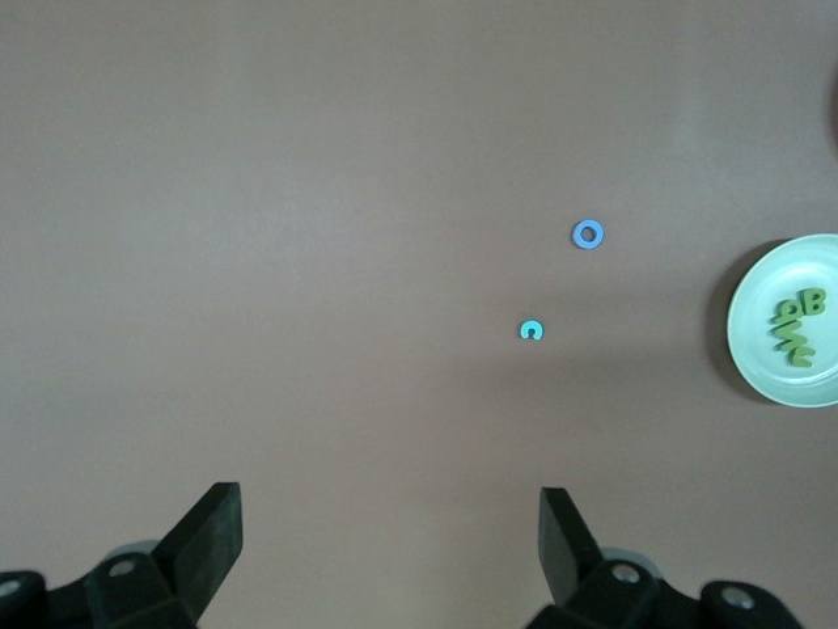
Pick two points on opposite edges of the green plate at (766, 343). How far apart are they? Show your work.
Physical size ≈ 18.5 cm
Opposite edges: (783, 244), (783, 404)
Apparent size = 404 − 244 = 160 px
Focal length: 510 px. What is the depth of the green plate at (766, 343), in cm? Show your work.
Distance = focal length × physical size ÷ apparent size = 510 × 18.5 ÷ 160 = 59.0 cm
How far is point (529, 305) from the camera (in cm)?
60.1
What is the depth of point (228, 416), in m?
0.626
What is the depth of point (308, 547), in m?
0.646
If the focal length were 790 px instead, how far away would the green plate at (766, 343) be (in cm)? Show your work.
Distance = focal length × physical size ÷ apparent size = 790 × 18.5 ÷ 160 = 91.3 cm
